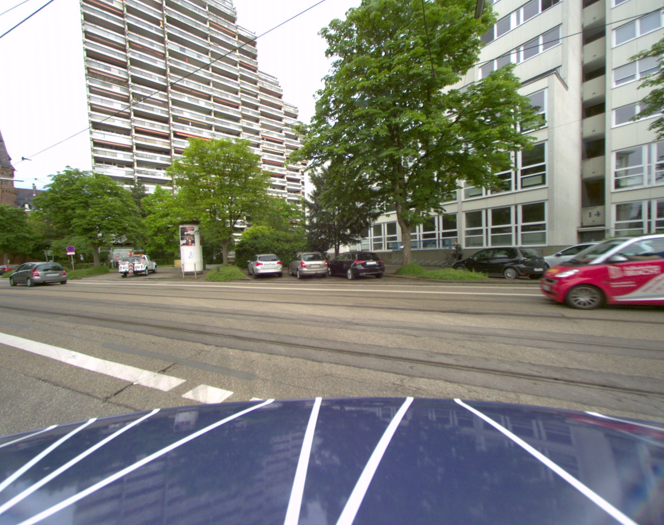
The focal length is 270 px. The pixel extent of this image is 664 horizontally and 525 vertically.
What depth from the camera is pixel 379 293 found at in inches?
392

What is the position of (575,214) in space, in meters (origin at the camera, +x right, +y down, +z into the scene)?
(17.86, -3.56, 20.86)

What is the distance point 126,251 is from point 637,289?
154ft

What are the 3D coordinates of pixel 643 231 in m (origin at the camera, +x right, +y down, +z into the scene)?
(21.17, -2.09, 19.51)

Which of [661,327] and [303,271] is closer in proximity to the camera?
[661,327]

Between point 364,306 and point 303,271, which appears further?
point 303,271

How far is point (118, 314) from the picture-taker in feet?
24.5

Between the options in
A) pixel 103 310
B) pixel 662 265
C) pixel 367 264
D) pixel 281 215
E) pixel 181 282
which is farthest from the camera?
pixel 281 215

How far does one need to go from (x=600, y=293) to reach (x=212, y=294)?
1174cm

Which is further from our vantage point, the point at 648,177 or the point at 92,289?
the point at 648,177

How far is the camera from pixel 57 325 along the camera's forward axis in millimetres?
6363

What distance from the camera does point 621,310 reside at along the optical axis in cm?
564

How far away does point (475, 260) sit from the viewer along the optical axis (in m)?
12.8

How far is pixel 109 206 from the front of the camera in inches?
977

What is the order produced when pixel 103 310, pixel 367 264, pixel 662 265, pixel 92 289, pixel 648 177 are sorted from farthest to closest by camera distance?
pixel 648 177 > pixel 92 289 > pixel 367 264 > pixel 103 310 > pixel 662 265

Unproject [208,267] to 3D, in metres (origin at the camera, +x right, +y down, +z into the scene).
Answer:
(-12.44, 0.49, 26.44)

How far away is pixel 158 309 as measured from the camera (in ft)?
26.0

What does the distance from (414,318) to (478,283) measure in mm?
6056

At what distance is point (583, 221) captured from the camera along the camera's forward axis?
73.1ft

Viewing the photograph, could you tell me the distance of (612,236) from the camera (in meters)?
20.6

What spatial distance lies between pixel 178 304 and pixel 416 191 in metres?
11.6

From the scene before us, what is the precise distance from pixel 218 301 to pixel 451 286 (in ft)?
29.2

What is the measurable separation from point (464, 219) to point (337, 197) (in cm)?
1205
